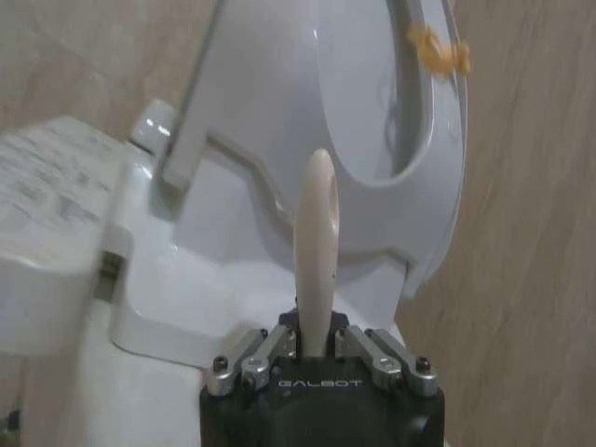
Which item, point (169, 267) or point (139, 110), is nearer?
point (169, 267)

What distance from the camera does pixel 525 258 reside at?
2.032 ft

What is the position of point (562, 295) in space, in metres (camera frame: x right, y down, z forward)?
(0.488, 0.093, 0.558)

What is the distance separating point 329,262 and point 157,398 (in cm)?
15.1

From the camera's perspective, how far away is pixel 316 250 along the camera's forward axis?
0.515 feet

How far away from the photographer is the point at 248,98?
26.9cm

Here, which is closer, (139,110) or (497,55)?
(139,110)

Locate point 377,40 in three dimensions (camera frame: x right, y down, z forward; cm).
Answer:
(11.5, -21.2, 45.1)

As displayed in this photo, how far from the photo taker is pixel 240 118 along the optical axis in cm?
27.0

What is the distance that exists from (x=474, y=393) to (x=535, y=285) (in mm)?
205

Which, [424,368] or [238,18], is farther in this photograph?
[238,18]

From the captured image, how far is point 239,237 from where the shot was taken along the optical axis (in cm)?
30.1

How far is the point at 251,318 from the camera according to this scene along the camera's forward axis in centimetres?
27.7

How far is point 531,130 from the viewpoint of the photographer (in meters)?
0.676

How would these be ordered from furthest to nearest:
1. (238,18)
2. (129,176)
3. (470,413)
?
(470,413), (129,176), (238,18)

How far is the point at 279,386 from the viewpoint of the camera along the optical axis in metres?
0.125

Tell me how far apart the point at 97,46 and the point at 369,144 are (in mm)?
439

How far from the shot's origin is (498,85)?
76.4 centimetres

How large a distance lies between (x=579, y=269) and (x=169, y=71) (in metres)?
0.793

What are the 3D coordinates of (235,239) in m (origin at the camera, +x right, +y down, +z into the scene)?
(-0.065, 0.008, 0.299)

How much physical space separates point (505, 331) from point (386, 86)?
1.509 ft

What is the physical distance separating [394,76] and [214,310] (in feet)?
1.253

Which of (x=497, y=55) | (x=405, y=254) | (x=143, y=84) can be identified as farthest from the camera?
(x=497, y=55)
